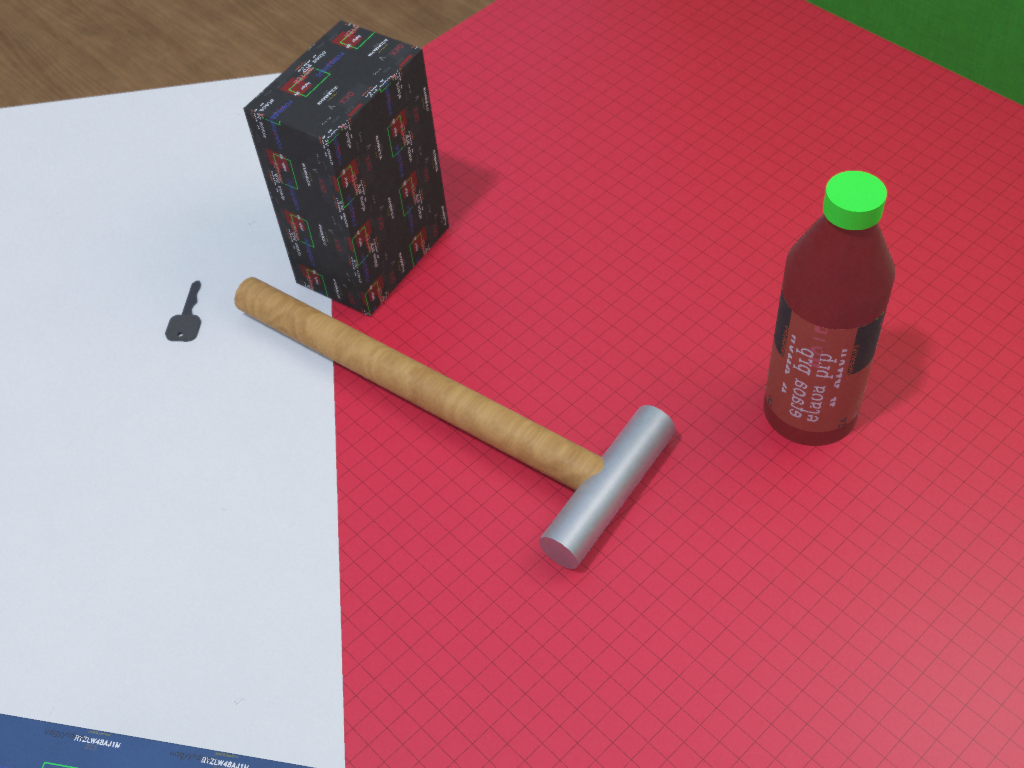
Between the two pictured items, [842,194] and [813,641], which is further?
[813,641]

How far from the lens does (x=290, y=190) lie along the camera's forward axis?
774mm

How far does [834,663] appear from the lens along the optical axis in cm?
66.2

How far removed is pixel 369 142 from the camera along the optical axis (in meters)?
0.75

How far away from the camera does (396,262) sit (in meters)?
0.84

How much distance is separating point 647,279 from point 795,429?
16.2 centimetres

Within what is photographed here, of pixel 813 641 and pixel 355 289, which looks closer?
pixel 813 641

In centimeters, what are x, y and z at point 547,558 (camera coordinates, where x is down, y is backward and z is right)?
(10.2, -71.3, 2.1)

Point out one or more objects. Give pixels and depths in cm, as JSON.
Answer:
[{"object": "key", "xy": [186, 319], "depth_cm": 84.2}, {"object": "hammer", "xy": [484, 419], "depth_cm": 74.7}]

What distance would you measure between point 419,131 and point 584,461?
0.25 meters

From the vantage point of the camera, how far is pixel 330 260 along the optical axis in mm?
810

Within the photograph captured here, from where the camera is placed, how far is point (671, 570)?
2.307 ft

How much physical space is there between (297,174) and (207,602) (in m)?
0.27

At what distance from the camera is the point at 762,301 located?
0.82 metres

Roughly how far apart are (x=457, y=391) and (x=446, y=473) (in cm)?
5.1

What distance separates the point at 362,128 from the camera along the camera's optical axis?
738 millimetres

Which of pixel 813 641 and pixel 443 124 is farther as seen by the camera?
pixel 443 124

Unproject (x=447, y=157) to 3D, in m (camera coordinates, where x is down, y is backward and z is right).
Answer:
(-0.173, -0.932, -0.049)
